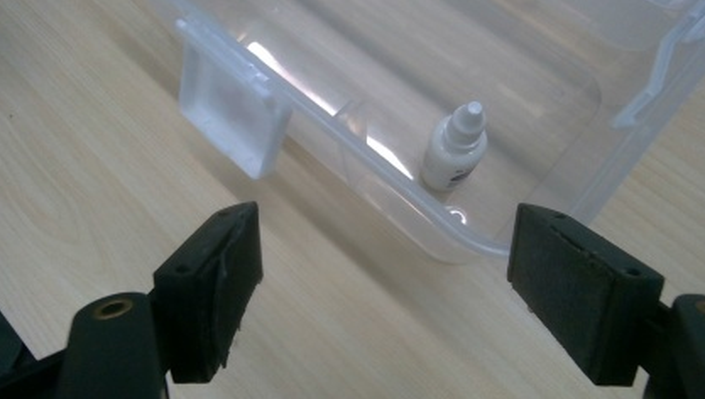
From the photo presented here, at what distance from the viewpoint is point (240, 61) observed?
6.38 inches

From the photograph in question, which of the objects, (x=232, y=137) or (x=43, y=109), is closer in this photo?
(x=232, y=137)

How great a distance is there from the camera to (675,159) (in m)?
0.246

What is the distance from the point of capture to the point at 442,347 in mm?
223

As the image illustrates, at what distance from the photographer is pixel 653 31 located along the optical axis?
270 mm

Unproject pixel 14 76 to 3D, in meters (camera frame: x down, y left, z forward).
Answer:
(-0.096, 0.264, 0.284)

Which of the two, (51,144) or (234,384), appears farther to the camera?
(51,144)

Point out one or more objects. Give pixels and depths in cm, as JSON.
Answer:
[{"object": "small white dropper bottle", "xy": [455, 149], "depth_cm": 18.9}]

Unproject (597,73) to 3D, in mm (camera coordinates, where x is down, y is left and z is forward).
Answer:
(-91, -176, 263)

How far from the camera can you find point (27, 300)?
24.1 centimetres

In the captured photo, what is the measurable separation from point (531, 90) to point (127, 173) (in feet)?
0.967

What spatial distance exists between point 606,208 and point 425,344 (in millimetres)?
148

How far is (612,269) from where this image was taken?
67 mm

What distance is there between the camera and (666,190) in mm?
241

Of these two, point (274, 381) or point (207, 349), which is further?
point (274, 381)

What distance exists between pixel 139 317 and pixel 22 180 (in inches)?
11.31

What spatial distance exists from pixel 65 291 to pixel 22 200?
77 millimetres

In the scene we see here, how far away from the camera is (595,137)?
0.252 m
